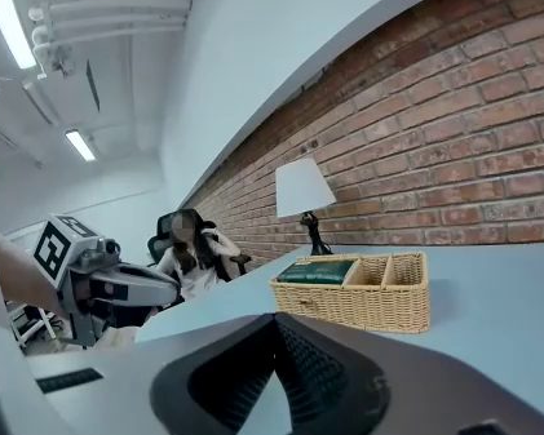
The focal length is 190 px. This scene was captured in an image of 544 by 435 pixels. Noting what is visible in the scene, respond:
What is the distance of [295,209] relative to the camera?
0.646 meters

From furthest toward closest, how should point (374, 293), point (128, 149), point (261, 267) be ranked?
point (128, 149) → point (261, 267) → point (374, 293)

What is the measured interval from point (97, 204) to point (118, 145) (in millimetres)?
1359

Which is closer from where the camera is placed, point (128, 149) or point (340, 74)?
point (340, 74)

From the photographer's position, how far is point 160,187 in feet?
12.882

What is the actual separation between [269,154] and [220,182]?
835mm

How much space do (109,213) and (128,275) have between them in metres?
4.724

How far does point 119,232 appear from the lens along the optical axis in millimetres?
3581

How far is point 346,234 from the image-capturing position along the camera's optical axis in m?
0.761

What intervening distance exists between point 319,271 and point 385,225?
381 mm

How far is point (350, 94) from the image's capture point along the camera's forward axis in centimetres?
58.1

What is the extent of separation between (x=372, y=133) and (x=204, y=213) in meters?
2.282

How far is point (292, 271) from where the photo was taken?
1.406 feet

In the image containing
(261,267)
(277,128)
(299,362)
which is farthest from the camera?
(277,128)

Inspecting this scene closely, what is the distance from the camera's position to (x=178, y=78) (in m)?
1.653

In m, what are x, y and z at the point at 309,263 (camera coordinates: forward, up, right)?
(0.440, -0.108, 0.087)

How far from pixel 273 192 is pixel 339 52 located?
2.455 ft

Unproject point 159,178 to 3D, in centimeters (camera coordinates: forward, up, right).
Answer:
(393.0, 86.0, -245.2)

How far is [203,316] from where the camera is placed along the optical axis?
1.703ft

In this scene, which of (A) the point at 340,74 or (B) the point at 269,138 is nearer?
(A) the point at 340,74

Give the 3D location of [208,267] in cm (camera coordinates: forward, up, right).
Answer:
(116.3, -31.1, -39.4)

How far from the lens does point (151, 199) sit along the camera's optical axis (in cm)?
385.1

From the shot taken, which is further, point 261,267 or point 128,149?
point 128,149
